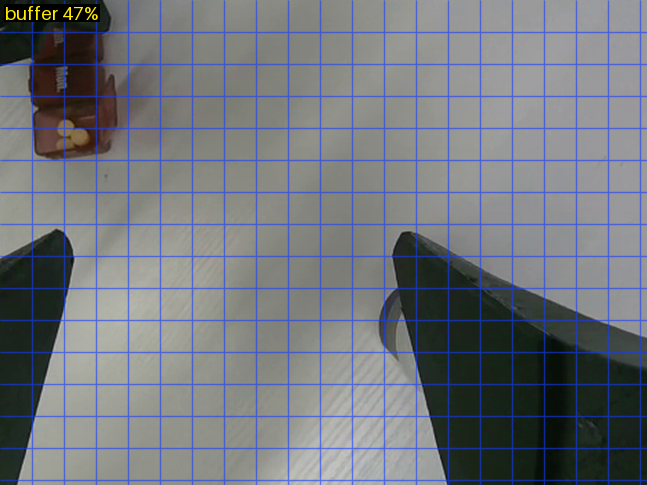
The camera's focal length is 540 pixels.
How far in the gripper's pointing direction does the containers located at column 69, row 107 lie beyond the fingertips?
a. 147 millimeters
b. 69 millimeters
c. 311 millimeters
a

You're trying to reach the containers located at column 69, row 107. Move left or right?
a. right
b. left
b

